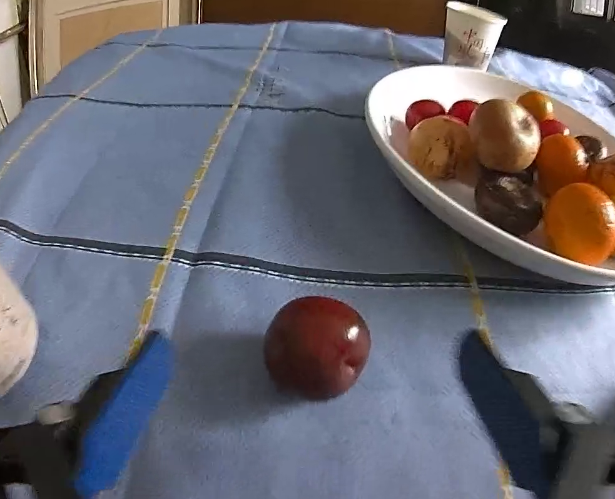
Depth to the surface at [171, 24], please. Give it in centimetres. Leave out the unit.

98.4

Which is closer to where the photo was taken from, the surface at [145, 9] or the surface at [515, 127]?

surface at [515, 127]

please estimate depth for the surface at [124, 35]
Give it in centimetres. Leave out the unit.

44.0

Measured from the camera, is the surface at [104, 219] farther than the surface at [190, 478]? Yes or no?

Yes.

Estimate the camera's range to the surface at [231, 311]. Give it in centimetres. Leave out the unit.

17.2

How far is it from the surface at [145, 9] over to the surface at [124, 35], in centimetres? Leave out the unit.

71.4

